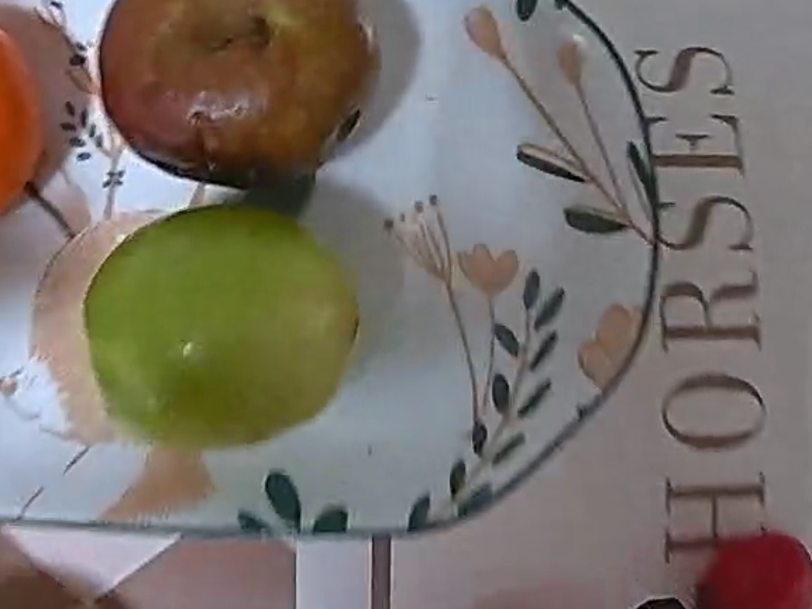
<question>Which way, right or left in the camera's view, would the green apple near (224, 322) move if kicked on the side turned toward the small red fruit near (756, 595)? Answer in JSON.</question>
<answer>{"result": "left"}</answer>
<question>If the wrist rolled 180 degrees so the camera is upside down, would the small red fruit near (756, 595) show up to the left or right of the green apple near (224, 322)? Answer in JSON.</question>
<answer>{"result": "left"}</answer>
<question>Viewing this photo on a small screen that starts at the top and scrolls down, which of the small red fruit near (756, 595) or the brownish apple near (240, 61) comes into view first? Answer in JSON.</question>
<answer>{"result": "the brownish apple"}</answer>
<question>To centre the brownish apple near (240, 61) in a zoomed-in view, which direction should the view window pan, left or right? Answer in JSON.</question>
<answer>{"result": "left"}</answer>
